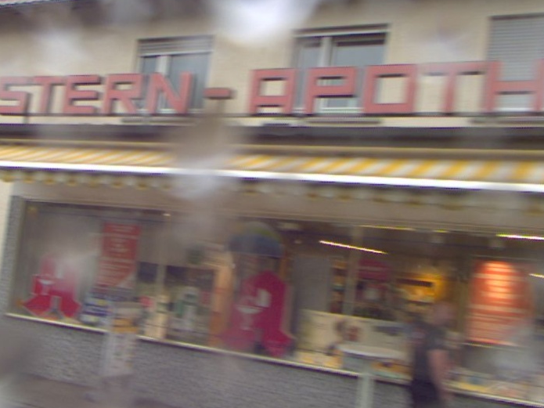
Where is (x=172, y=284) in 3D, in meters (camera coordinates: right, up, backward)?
(-1.33, -1.04, -10.27)

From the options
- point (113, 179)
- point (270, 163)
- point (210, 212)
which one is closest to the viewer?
point (113, 179)

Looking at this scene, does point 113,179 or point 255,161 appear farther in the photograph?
point 255,161

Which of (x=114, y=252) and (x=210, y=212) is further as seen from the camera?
(x=114, y=252)

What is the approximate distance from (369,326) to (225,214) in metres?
2.19

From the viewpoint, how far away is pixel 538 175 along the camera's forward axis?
7.64 m

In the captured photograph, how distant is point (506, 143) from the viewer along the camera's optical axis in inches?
315

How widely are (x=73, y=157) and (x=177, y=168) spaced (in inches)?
74.7

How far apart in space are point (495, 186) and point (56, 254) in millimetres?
6002

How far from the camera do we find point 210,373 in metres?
9.43

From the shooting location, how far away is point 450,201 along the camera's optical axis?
259 inches

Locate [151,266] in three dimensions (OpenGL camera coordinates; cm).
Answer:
(-162, -80, -1026)

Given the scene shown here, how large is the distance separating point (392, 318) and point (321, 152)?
7.47 ft

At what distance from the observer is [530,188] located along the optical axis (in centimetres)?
753

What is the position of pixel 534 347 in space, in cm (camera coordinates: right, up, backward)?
(276, -150, -874)

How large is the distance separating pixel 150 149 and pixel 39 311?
2.90 meters

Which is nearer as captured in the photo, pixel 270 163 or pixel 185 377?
pixel 270 163

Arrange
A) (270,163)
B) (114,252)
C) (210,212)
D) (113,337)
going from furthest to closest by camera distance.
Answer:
1. (114,252)
2. (210,212)
3. (113,337)
4. (270,163)

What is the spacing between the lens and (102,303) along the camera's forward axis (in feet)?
34.3

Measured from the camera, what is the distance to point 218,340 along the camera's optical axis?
1002 cm

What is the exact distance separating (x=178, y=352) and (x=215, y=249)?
4.70 feet

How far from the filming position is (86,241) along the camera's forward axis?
11.1 meters

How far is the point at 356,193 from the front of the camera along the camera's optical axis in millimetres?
6883
